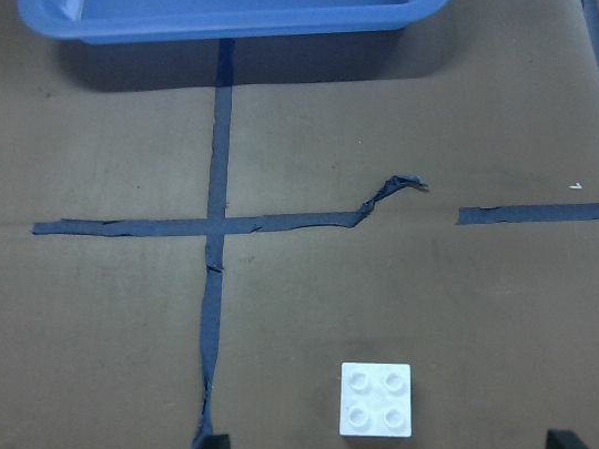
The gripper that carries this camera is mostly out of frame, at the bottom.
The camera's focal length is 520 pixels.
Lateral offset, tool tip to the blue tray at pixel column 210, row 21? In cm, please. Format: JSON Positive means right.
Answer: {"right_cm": -9.1}
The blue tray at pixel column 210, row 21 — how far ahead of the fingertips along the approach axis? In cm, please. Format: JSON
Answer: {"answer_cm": 15.8}
